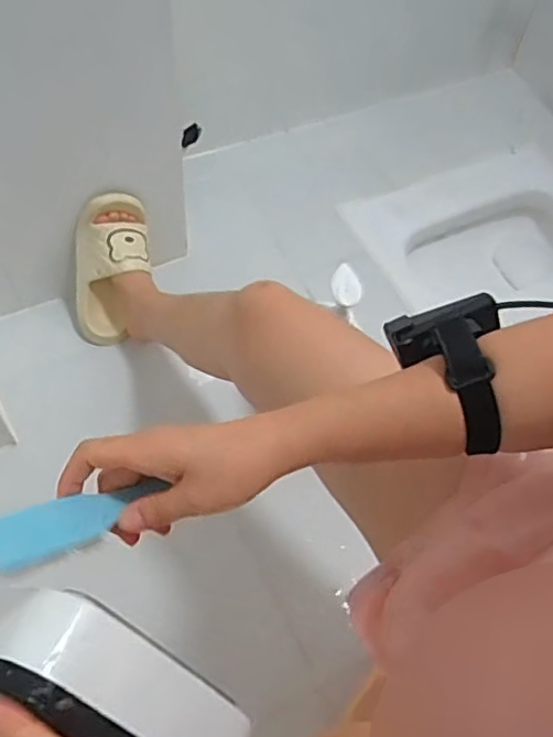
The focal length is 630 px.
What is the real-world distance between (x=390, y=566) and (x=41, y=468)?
1.914 ft

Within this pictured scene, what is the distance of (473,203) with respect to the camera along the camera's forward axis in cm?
129.5

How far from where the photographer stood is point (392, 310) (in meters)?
1.227

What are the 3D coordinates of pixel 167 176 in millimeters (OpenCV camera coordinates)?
(-185, -324, 1069)

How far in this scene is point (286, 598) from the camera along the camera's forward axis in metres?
0.818

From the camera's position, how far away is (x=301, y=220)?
1169mm

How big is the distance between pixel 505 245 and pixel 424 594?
1038mm

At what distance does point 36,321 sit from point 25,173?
0.717 feet

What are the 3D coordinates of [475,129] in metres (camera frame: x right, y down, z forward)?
(0.411, -0.495, 1.306)

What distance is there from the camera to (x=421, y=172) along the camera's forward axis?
4.108ft

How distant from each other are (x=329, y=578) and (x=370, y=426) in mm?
533

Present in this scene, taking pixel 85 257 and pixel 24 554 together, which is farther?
pixel 85 257

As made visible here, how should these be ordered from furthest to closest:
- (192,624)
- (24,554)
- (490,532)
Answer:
(192,624) > (490,532) > (24,554)

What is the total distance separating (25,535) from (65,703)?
0.090 meters

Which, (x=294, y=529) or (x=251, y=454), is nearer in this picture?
(x=251, y=454)

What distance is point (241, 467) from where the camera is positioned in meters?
0.370

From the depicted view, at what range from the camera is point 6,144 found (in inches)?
34.96

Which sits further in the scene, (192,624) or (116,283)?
(116,283)

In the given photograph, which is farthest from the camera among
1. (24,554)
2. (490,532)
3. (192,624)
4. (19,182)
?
(19,182)

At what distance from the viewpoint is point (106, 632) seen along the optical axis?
1.223ft

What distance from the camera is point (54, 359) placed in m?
0.957

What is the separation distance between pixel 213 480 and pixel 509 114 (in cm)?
127.4

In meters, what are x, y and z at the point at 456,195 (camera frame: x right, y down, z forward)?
(0.366, -0.352, 1.285)
